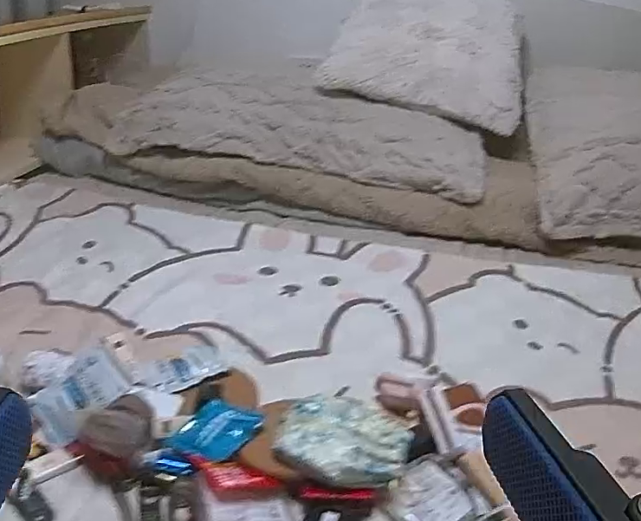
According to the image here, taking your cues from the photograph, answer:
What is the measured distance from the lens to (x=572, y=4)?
1.01m

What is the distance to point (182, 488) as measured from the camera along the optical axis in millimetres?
385

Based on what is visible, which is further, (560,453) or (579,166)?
(579,166)

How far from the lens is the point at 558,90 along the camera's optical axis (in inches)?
37.71

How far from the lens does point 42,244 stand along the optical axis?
0.73 meters

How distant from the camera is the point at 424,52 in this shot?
36.40 inches

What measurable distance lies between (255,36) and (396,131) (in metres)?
0.54

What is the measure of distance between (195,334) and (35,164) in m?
0.62

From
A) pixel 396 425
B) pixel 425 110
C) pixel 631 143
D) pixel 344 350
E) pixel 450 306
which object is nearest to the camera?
pixel 396 425

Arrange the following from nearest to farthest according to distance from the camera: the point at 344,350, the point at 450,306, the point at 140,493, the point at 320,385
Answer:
1. the point at 140,493
2. the point at 320,385
3. the point at 344,350
4. the point at 450,306

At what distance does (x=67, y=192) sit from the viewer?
0.88 meters

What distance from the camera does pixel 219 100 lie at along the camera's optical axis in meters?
0.91

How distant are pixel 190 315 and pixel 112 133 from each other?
482mm

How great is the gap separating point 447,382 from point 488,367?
0.06 meters

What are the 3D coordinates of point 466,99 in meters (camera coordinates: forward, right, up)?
(0.918, 0.269, 0.287)

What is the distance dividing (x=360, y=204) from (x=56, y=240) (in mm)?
481

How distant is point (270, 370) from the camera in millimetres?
551

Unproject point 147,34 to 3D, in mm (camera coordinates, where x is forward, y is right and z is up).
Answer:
(1282, -450, 603)

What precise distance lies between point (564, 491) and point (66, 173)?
3.428 feet

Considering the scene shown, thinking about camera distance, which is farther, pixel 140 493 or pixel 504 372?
pixel 504 372

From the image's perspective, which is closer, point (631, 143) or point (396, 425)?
point (396, 425)

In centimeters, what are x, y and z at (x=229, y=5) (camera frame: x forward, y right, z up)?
(120.6, -21.5, 62.9)

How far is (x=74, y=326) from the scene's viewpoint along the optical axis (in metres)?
0.59
